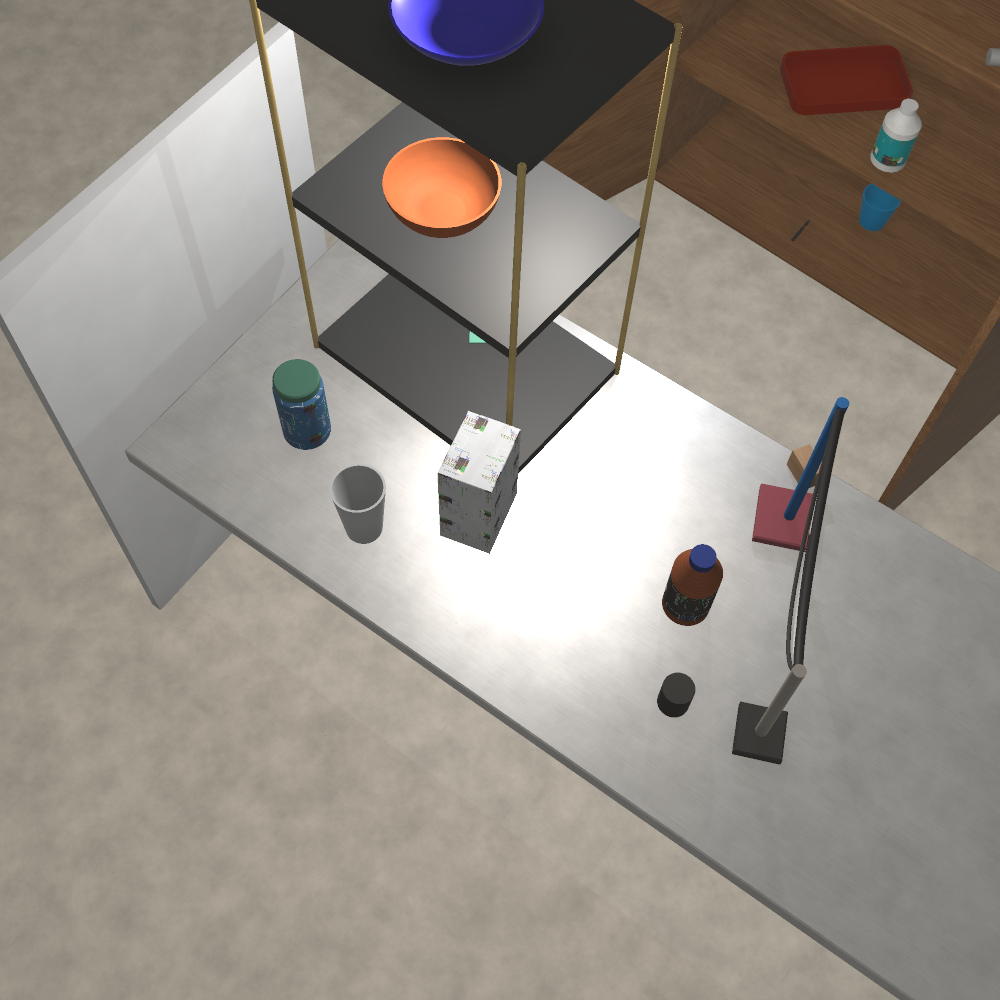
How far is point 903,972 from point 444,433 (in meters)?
0.83

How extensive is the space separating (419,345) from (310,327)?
148 mm

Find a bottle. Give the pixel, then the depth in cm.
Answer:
[692, 585], 147.1 cm

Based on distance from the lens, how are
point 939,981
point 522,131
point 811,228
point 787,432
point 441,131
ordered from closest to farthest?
1. point 522,131
2. point 939,981
3. point 441,131
4. point 787,432
5. point 811,228

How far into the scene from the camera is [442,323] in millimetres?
1745

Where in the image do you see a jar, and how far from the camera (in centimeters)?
(301, 404), 156.9 centimeters

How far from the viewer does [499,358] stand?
67.69 inches

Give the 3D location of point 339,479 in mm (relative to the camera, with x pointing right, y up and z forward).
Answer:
(-194, 25, 1539)

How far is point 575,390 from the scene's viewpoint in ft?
5.57

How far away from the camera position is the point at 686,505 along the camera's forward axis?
163.8 cm

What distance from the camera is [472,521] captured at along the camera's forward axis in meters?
1.54

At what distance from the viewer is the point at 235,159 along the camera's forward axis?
1.73 metres

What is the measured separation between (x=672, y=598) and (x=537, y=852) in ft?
2.45

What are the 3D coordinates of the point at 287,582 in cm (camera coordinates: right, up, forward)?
(-38.5, -15.0, 230.9)

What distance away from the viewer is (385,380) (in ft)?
5.57

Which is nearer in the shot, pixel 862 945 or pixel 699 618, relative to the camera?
pixel 862 945

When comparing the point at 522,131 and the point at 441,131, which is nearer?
the point at 522,131

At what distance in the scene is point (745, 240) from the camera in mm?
2707

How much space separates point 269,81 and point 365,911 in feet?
4.29
